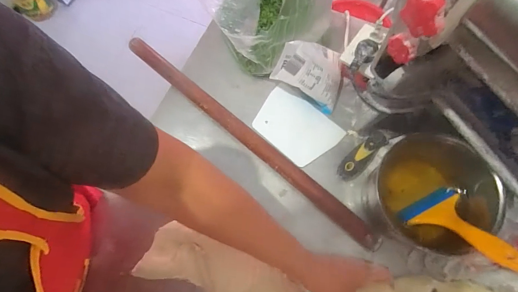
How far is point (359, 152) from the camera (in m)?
0.478
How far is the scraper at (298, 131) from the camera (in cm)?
52.9
